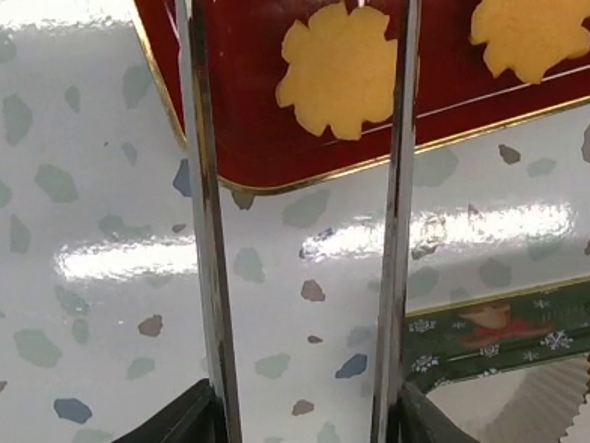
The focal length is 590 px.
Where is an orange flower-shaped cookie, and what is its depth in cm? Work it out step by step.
Position in the image: (337, 85)
Endpoints: (331, 127), (346, 10)
Size in pixels = sqrt((346 - 331)^2 + (127 - 10)^2) = 118 px
Actual size ≈ 3.6 cm
Depth = focal length * actual size / size in pixels = 590 * 3.6 / 118 = 18.0 cm
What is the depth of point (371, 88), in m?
0.195
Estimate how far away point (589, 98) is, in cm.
20.3
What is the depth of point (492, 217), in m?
0.236
